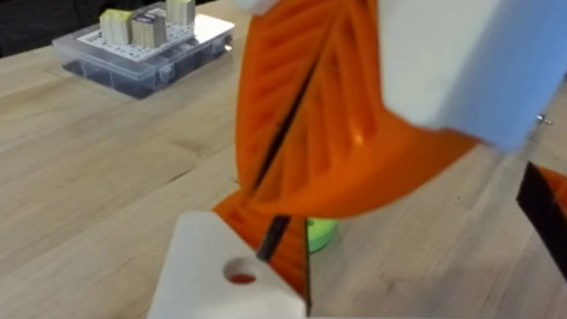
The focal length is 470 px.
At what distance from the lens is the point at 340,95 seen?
13.0 cm

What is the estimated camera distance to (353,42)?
0.129 meters

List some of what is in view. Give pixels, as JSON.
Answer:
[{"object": "clear plastic box", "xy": [145, 76]}]

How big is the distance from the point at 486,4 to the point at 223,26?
60.5 cm

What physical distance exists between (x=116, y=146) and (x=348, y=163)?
15.13 inches

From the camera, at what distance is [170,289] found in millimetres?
120

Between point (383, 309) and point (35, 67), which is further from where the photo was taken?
point (35, 67)

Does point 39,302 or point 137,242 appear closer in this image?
point 39,302

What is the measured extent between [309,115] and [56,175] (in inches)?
13.84

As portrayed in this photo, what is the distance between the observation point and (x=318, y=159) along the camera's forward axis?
13.1cm

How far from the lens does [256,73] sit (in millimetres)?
164

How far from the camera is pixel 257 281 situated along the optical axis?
12.2 cm

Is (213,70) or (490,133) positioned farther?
(213,70)

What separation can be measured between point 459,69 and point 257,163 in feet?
0.264

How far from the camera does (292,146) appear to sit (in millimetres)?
139

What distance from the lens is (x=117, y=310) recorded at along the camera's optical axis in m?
0.320

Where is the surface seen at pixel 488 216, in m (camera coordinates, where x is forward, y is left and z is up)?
(0.430, -0.189, -0.053)

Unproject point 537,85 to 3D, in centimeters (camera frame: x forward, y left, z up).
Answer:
(10.2, -5.6, 1.6)
